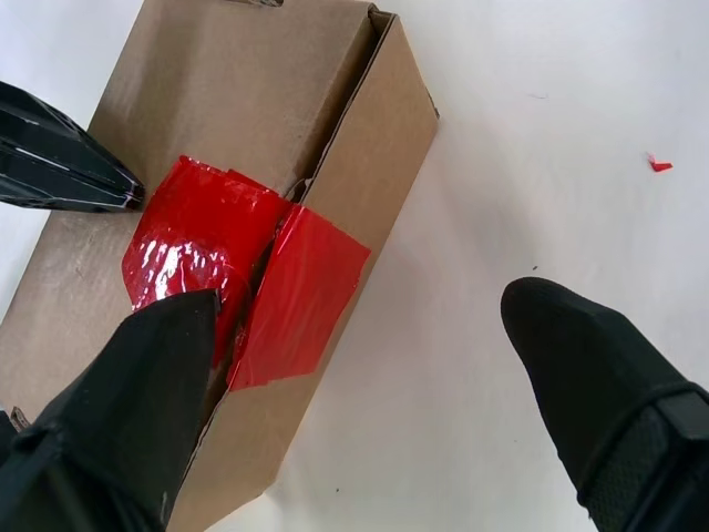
Camera distance of the spot at (x=484, y=111) (centimetres)? Digits only. 14.1
Check whether the distance from the camera to the spot at (x=17, y=354) is below 20 centimetres. yes
Determine the distance from the spot at (x=484, y=111) to the spot at (x=229, y=440). Give it in centimetres. Digits only. 12.4
From the camera, how far is the spot at (x=105, y=188) (centimetres)? Digits only. 12.1
Of the two, the spot at (x=664, y=217) and the spot at (x=573, y=361), which is closest to the camera? spot at (x=573, y=361)
Say how far the spot at (x=105, y=188) is from the spot at (x=256, y=448). Give it in centimetres. Digits only. 8.6
